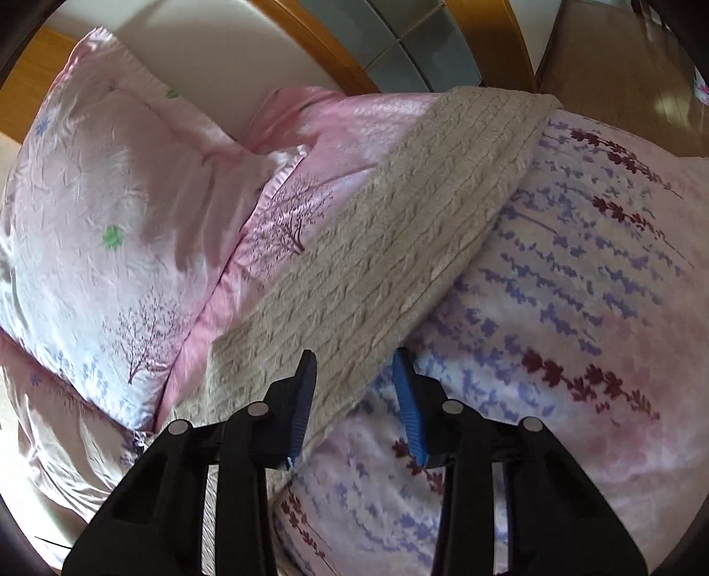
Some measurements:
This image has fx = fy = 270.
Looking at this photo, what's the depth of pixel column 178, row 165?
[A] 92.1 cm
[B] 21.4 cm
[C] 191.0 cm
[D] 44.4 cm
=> B
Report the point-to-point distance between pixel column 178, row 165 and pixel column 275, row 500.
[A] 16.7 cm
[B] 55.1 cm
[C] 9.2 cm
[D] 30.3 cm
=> D
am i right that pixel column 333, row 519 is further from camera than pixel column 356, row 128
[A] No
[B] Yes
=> A
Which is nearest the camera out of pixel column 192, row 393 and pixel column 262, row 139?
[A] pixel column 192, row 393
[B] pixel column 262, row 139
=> A
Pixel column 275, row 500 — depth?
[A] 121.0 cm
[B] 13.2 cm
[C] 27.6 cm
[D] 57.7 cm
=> B
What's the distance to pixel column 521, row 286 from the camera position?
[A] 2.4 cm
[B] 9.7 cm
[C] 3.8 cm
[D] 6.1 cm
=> B
